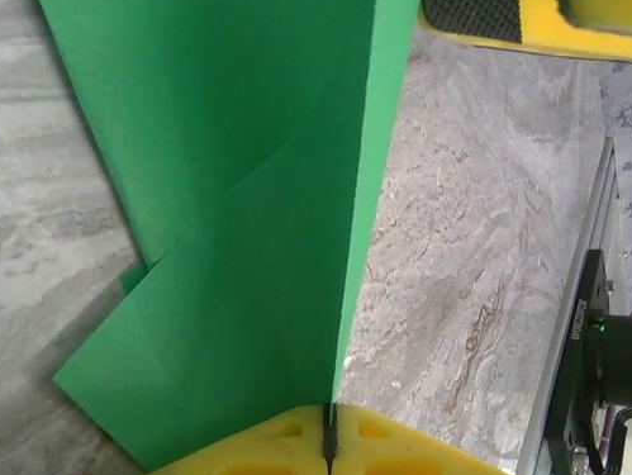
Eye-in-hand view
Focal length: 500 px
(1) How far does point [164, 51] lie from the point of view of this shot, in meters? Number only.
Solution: 0.073
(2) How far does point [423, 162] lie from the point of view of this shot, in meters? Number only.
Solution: 0.158
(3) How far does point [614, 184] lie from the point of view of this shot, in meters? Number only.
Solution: 0.564
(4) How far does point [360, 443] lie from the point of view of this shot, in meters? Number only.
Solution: 0.073
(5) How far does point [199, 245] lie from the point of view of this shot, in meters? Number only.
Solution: 0.079
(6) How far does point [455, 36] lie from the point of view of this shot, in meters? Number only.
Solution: 0.088
